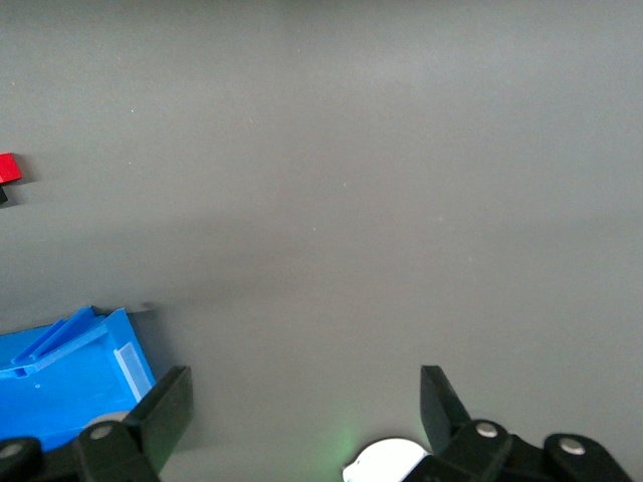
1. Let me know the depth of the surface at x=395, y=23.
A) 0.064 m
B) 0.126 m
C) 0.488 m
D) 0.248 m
C)
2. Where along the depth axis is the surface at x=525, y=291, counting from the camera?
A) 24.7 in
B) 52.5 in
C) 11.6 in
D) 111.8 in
A)
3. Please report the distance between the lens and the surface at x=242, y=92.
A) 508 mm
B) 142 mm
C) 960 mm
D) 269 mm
A)
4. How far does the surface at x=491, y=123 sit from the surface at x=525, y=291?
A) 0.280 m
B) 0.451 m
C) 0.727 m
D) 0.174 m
A)
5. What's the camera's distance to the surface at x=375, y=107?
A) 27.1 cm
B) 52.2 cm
B)
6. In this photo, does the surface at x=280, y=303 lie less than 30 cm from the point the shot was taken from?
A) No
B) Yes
A)
